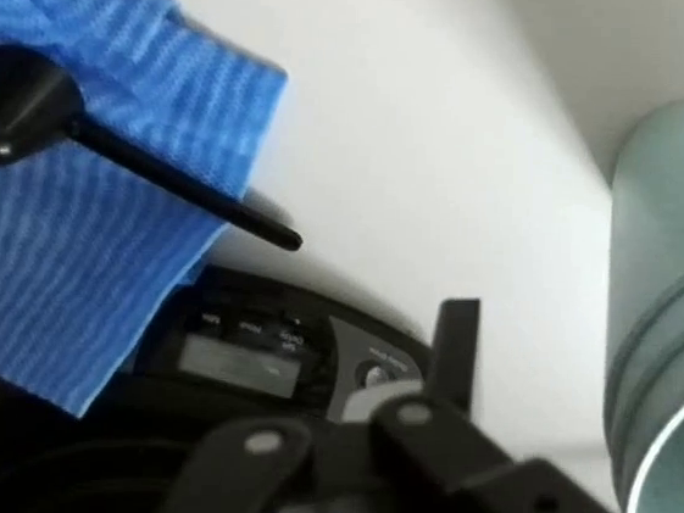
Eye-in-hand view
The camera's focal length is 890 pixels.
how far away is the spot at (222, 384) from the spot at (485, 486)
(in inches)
8.8

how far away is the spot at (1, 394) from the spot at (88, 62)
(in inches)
4.5

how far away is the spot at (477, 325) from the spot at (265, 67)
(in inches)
6.8

